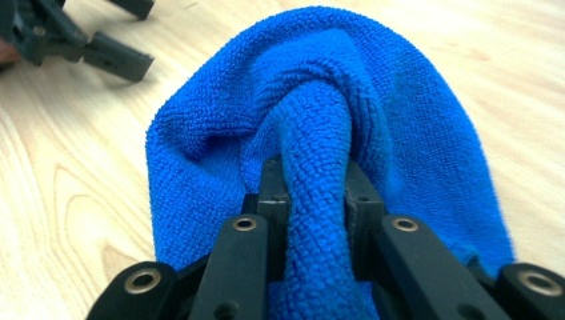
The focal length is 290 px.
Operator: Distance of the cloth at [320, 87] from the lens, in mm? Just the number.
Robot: 98
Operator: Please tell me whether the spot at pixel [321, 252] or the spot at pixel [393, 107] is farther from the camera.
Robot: spot at pixel [393, 107]
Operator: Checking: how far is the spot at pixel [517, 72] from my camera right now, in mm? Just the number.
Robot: 214
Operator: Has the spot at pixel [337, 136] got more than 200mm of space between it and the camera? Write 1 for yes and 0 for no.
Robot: 0
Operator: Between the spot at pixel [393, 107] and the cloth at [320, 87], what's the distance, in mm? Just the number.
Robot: 42
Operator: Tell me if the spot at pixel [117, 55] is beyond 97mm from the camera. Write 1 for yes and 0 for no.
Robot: 1
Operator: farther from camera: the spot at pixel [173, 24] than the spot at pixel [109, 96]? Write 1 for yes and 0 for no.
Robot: 1
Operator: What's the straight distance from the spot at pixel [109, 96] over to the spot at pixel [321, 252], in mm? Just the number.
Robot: 215
